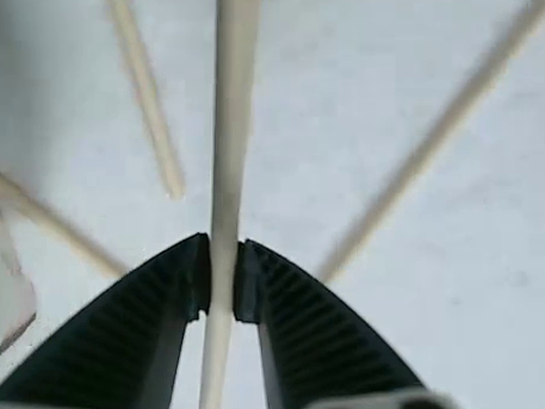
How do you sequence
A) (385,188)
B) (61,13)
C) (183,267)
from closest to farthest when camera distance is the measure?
(183,267), (61,13), (385,188)

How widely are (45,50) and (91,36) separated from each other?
0.64 inches

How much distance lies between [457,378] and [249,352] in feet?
0.375

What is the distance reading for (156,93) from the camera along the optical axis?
196 millimetres

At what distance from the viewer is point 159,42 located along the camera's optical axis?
0.188 meters

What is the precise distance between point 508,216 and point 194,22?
0.166 meters

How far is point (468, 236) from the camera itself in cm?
25.2

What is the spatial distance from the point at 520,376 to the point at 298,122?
0.194 meters

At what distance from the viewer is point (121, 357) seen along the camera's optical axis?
0.300ft

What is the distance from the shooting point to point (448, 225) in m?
0.248

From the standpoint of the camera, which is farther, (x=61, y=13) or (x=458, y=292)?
(x=458, y=292)

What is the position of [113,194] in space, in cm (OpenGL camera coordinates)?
(-6.2, 0.4, -20.9)

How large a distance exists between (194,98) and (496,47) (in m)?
0.121

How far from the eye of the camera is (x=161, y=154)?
0.206 metres

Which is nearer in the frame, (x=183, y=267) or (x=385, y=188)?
(x=183, y=267)

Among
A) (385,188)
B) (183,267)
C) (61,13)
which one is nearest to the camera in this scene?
(183,267)

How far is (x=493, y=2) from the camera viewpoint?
0.206 metres

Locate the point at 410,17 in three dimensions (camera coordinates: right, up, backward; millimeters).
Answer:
(52, 71, -202)

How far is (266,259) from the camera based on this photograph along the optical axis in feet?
0.411

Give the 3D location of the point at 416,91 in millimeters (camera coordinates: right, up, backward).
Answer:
(58, 46, -216)

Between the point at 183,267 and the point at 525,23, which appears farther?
the point at 525,23

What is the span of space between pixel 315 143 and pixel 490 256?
0.353 feet

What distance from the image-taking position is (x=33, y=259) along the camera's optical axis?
8.42 inches
